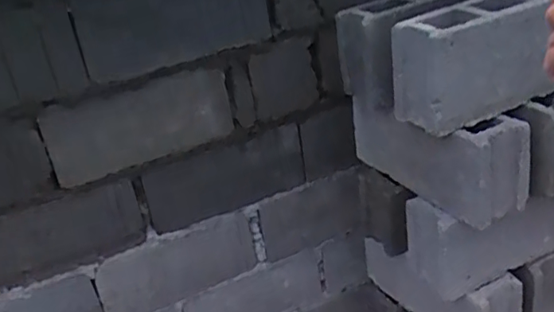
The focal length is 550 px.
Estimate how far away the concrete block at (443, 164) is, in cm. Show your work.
Edges: (356, 152), (529, 175)
Actual size: about 36.2 cm
Size in the image = sqrt((529 - 356)^2 + (175 - 152)^2) = 175 px
Depth = focal length * actual size / size in the image = 550 * 36.2 / 175 = 113.8 cm
